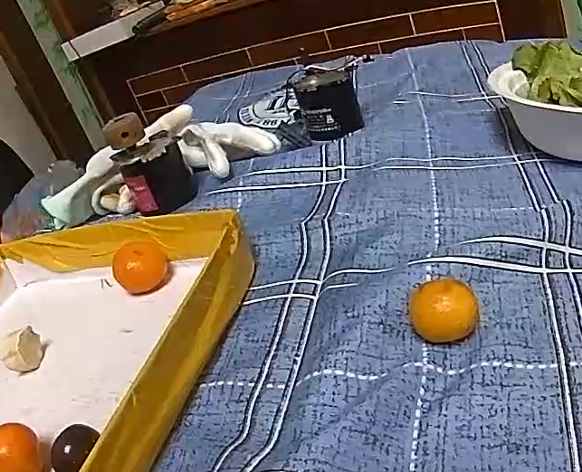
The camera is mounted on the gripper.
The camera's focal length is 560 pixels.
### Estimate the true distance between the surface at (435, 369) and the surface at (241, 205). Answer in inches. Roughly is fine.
10 inches

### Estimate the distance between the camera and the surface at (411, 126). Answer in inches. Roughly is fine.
19 inches

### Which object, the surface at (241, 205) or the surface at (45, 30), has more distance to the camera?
the surface at (45, 30)

